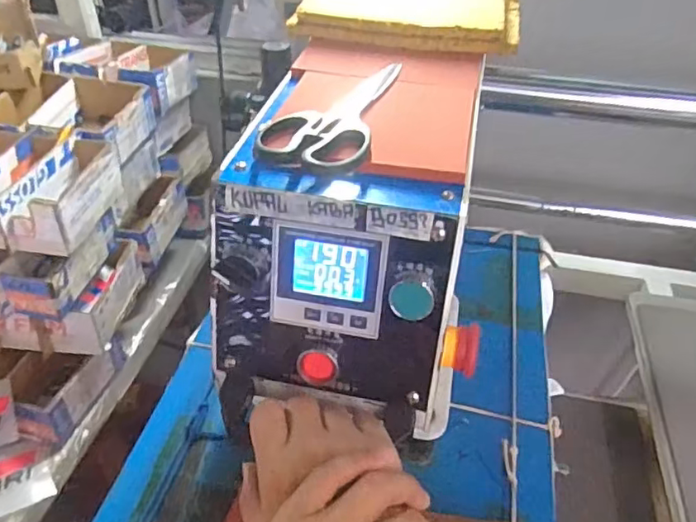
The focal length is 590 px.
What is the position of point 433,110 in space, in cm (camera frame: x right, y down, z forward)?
(6.1, -10.8, 41.6)

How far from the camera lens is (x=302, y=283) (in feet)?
1.217

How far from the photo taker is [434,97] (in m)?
0.431

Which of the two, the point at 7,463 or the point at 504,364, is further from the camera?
the point at 7,463

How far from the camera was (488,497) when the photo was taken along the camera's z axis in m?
0.537

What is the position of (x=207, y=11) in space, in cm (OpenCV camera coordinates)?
(-31.0, -55.1, 128.3)

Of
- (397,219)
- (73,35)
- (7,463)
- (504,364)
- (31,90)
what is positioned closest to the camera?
(397,219)

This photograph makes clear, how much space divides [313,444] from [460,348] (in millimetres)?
123

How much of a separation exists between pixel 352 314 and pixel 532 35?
2.421 ft

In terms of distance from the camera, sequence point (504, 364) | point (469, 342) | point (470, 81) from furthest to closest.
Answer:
point (504, 364) → point (470, 81) → point (469, 342)

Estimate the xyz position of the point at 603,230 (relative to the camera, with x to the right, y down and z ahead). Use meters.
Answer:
(0.516, -0.061, 1.180)

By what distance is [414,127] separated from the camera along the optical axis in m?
0.395

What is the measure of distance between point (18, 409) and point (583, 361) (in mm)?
1019

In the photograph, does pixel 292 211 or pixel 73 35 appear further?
pixel 73 35

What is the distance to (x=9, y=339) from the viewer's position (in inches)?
31.94

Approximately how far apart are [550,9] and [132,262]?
0.747 meters

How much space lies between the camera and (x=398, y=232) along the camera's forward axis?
34.5 centimetres

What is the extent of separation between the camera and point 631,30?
892mm

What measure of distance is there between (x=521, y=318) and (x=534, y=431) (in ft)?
0.538

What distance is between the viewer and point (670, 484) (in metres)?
0.655

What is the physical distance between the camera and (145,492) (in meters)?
0.550

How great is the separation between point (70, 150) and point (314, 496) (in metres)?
0.649

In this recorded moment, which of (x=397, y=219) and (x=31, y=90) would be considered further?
(x=31, y=90)
